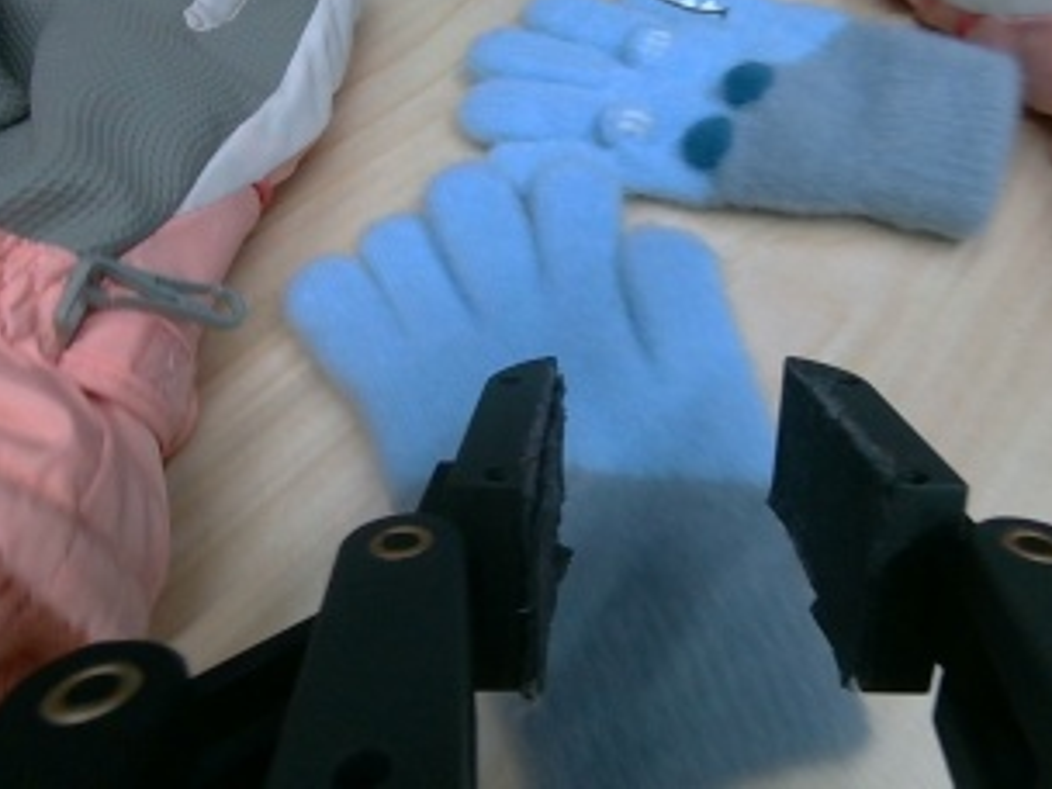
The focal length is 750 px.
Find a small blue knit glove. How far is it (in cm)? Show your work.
Pixel: (749, 102)
Endpoints: (472, 55), (1013, 136)
Size in the image = √((1013 - 472)² + (136 - 55)²) = 547 px
Physical size ≈ 13.3 cm
Distance from the camera = focal length · physical size / size in the image = 750 · 13.3 / 547 = 18.2 cm
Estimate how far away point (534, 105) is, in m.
0.185
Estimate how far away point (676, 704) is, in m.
0.127
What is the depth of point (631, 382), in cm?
14.7
